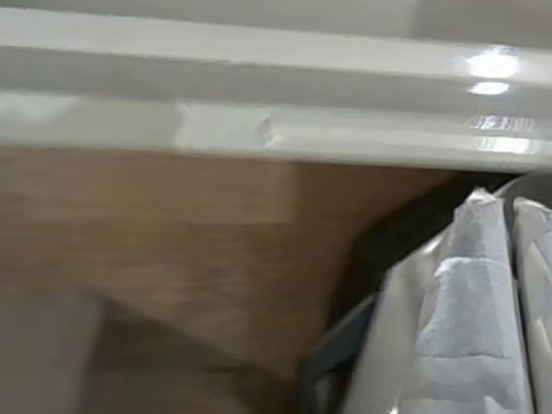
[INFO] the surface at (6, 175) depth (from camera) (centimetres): 97.9
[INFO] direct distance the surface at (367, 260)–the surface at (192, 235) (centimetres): 21.3
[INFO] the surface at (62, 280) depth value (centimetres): 102.3
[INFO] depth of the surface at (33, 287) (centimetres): 102.6
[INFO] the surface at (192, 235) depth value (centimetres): 100.4
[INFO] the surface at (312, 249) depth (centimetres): 100.9
